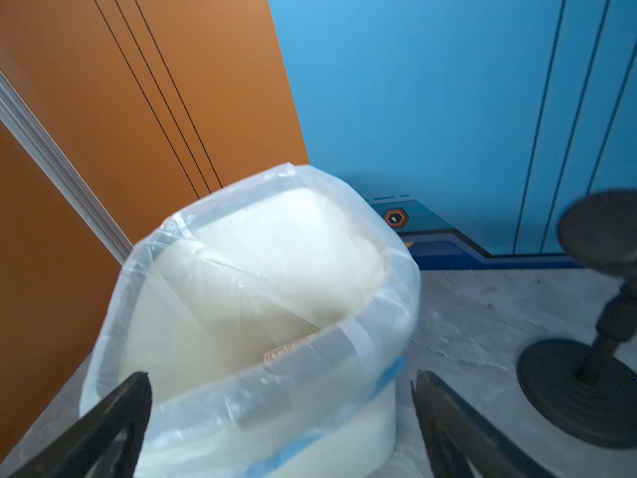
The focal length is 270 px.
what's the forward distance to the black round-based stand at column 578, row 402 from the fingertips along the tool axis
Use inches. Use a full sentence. The forward distance from the fingertips along the approach axis to the black round-based stand at column 578, row 402 is 4.9 inches.
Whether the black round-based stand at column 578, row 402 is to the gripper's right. Yes.
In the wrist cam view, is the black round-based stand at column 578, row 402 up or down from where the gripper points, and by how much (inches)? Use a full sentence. Looking through the wrist camera, the vertical separation between the gripper's forward line and the black round-based stand at column 578, row 402 is 8.3 inches down.
